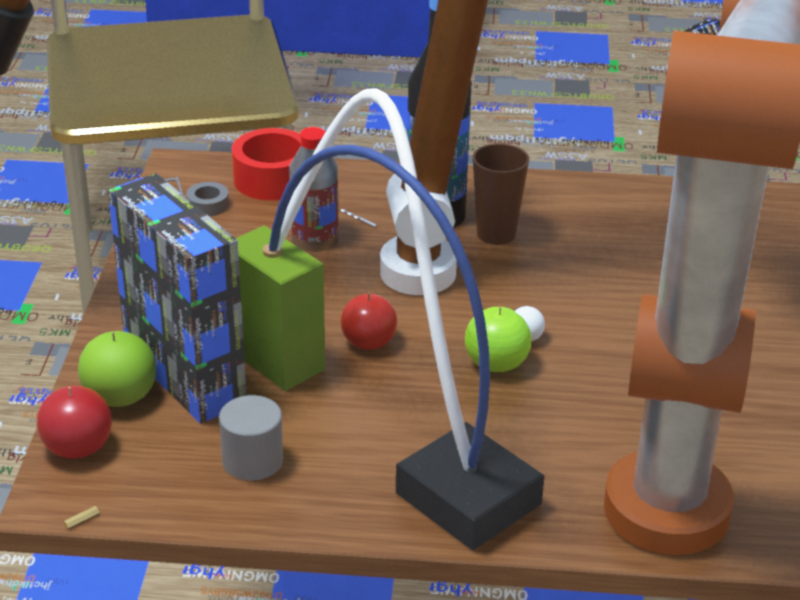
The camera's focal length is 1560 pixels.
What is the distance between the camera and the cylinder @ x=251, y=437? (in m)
1.52m
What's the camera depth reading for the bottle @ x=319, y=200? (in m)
1.85m
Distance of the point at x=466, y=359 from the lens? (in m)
1.72m
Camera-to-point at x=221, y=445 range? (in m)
1.56m
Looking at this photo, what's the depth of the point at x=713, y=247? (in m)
1.25m
